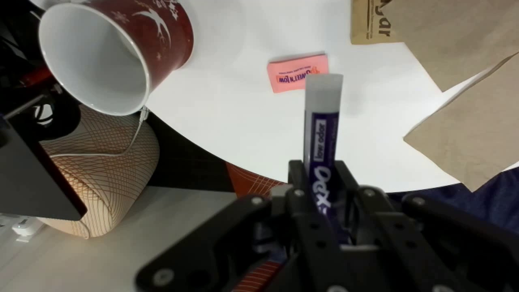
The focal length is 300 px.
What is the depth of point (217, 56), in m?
0.309
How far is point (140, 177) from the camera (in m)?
1.345
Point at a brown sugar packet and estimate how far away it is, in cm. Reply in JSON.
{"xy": [372, 28], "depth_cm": 26.4}
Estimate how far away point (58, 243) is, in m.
1.338
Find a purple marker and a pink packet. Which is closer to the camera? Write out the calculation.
Purple marker: at (323, 90), depth: about 14.7 cm
Pink packet: at (289, 71), depth: about 30.2 cm
Comparison: 14.7 < 30.2
Answer: purple marker
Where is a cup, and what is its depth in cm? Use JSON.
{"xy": [116, 43], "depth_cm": 30.5}
